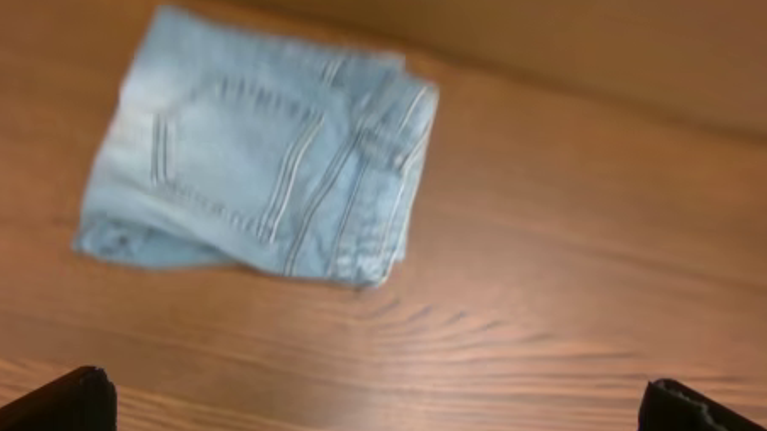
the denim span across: 264 mm
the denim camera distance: 472 mm
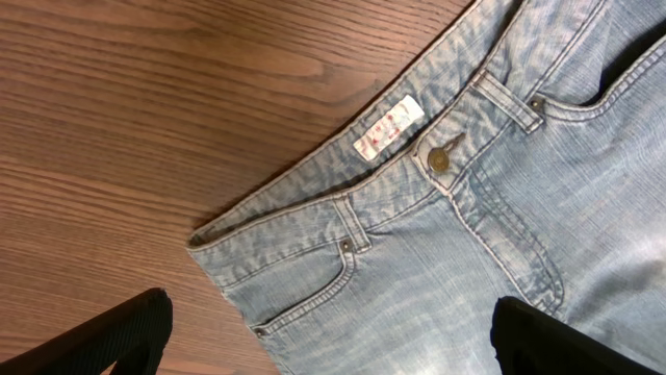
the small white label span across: 19 mm
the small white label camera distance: 241 mm
